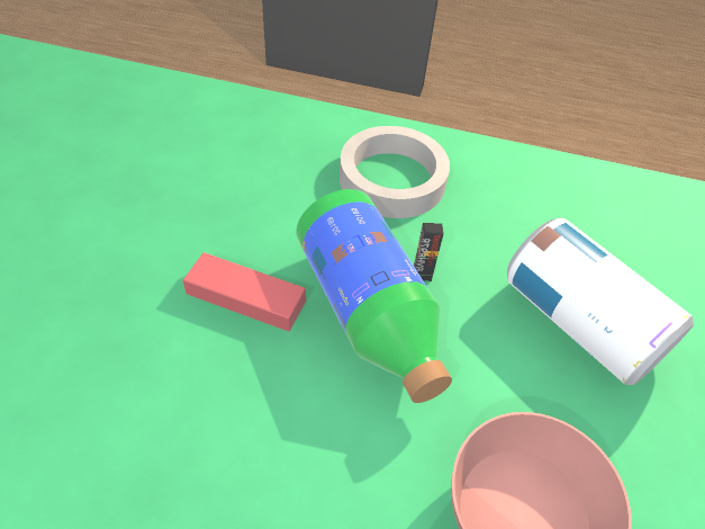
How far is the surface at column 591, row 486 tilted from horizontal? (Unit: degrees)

70 degrees.

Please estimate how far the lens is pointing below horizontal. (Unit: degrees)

50 degrees.

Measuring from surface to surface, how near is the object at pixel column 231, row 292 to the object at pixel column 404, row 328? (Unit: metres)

0.01 meters.

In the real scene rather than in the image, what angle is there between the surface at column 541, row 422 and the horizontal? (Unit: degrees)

80 degrees.

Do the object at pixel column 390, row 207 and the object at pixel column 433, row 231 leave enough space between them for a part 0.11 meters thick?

Nope.

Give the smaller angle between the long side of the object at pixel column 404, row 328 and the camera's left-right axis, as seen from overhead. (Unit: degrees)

66 degrees.

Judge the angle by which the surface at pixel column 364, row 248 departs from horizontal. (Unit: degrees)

7 degrees.

